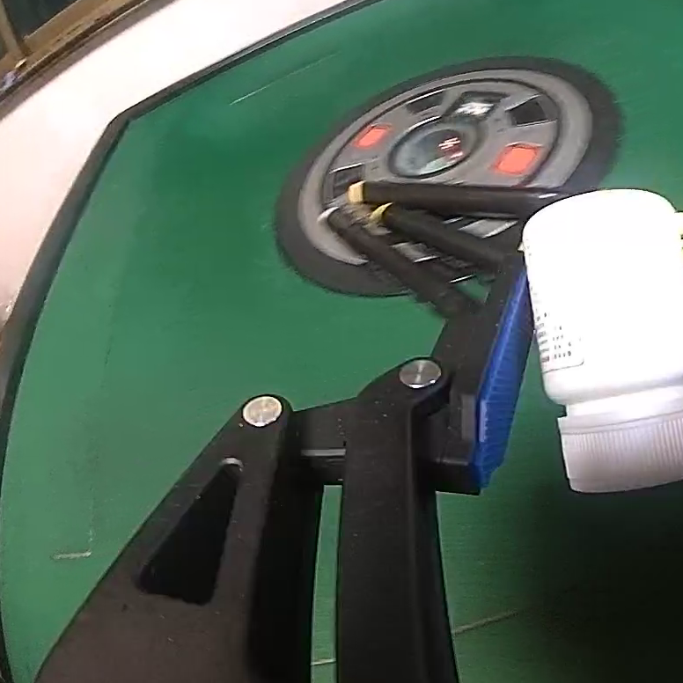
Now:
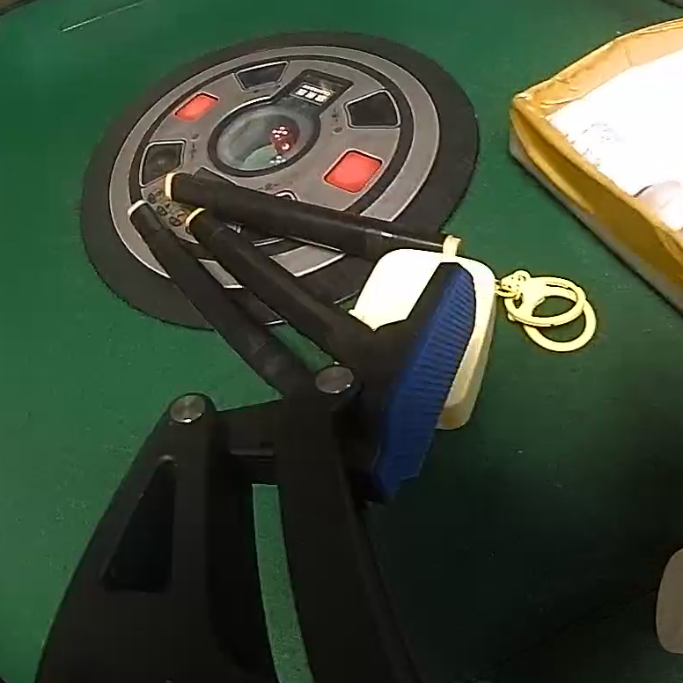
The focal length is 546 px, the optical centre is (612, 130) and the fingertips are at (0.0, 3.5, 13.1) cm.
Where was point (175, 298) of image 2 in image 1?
[370, 277]
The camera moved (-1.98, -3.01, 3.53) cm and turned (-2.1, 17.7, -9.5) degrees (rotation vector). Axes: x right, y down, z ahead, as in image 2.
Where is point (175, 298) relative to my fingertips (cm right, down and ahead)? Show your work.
Same point in image 1: (370, 277)
Lens distortion: too large to triangulate
Estimated depth: about 15.8 cm
Right of the camera: about -17.5 cm
Down from the camera: about 6.8 cm
Offset = (right, down, depth) - fingertips = (-17.5, 6.8, 15.8) - (0.0, 3.5, 13.1) = (-17.5, 3.3, 2.7) cm
Between the fingers? no
